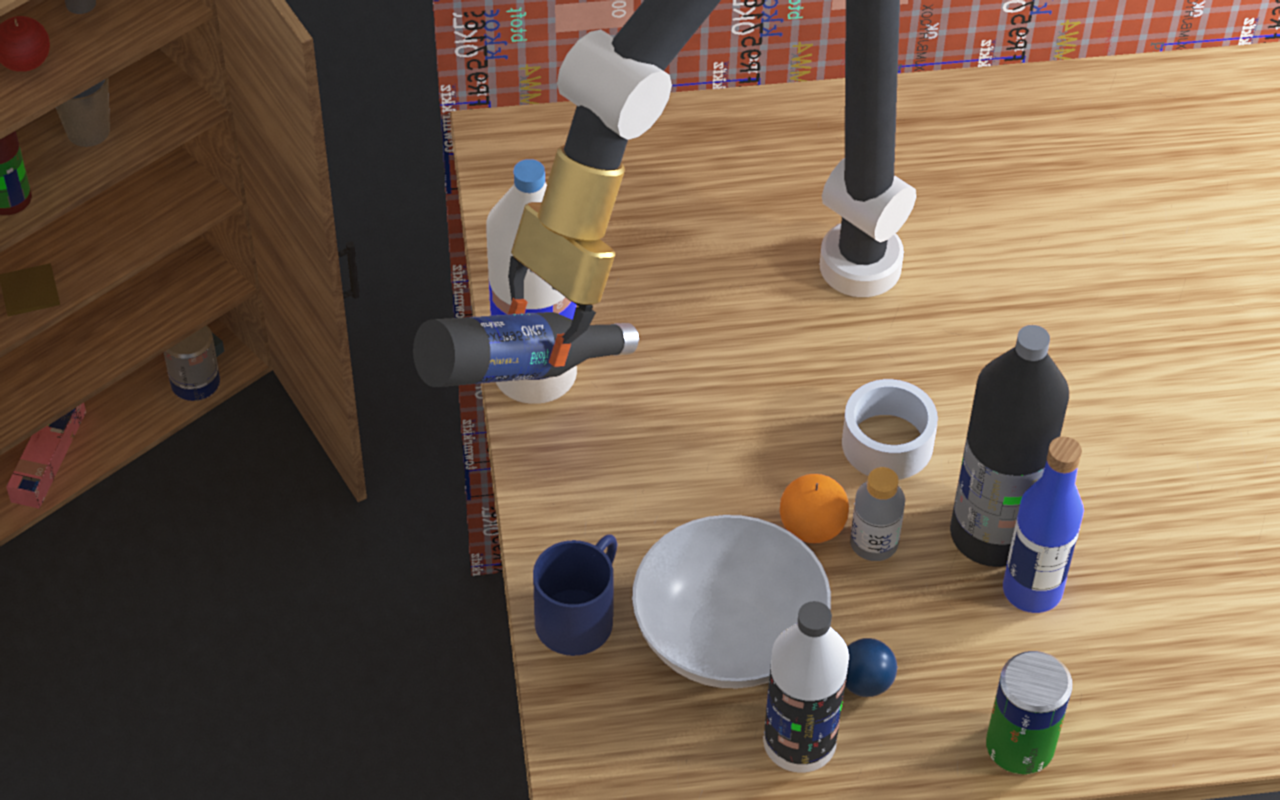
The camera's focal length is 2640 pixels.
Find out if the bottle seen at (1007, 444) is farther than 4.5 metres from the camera No.
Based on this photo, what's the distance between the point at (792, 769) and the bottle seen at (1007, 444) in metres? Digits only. 0.37
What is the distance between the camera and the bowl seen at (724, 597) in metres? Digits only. 2.61
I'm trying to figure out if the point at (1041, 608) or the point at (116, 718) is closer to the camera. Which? point at (1041, 608)
